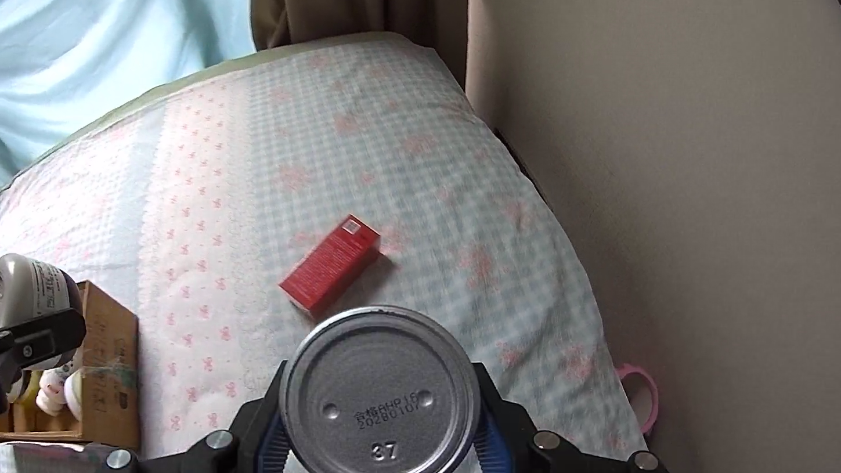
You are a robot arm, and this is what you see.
Would the horizontal pixel coordinate of the centre be smaller than that of the cardboard box at 110,346?
Answer: no
Of the two sideways gaps around the cardboard box at 110,346, is the gap to the left border the larger one?
Answer: no
